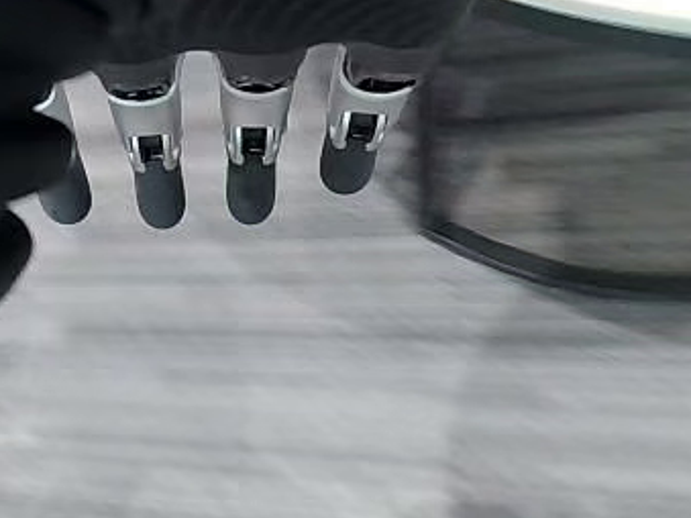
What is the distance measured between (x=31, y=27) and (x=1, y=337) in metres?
0.759

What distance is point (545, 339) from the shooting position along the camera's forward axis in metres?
0.668

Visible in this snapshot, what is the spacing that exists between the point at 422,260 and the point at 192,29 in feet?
2.004

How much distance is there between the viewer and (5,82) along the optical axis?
0.185 feet

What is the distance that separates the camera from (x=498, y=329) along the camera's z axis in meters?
0.672

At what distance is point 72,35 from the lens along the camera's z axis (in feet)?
0.209

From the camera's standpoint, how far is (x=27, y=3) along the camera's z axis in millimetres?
54

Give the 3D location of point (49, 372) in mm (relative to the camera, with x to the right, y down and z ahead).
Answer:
(-335, 131, 689)

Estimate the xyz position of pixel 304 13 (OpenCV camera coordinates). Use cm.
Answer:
(-0.6, -3.7, 9.7)

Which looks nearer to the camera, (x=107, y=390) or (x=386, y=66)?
(x=386, y=66)

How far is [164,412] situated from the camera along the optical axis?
0.670 meters

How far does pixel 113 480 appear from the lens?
65.8 centimetres

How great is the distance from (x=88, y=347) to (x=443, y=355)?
38.1 centimetres

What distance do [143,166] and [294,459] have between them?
53.1 centimetres

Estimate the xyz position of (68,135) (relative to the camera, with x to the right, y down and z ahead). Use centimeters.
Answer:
(-3.4, -1.5, 7.4)

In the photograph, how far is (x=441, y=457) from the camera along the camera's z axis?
645 millimetres

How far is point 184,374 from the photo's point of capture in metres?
0.678

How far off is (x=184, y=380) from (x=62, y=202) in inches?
20.61

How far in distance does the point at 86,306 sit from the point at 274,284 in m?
0.222
